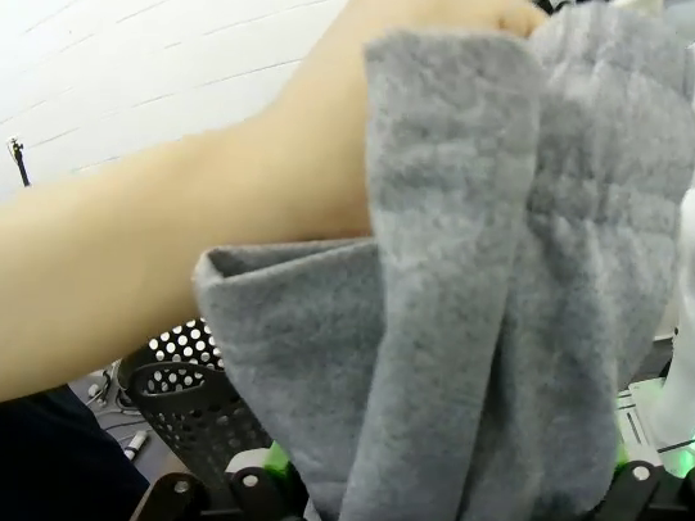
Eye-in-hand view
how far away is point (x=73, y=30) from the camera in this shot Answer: approx. 172 centimetres
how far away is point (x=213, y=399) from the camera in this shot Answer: approx. 48 centimetres
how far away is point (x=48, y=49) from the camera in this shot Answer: approx. 177 centimetres
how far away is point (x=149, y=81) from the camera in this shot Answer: approx. 176 centimetres
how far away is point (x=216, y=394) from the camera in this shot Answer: approx. 48 centimetres
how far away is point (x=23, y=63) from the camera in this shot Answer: approx. 182 centimetres
